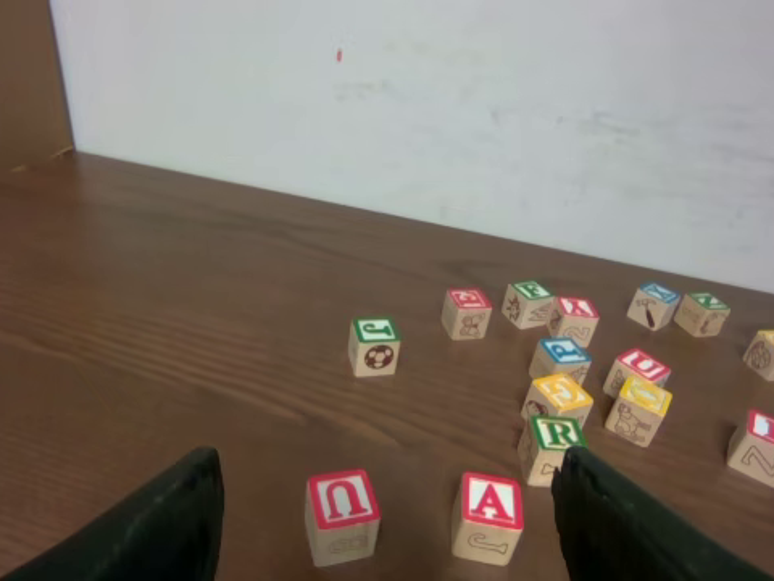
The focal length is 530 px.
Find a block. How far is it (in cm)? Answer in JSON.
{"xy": [487, 518], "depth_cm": 25.3}
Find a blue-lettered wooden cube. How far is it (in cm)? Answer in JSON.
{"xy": [652, 307], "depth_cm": 47.5}
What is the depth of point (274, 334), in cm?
40.5
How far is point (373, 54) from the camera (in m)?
0.560
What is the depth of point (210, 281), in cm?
46.0
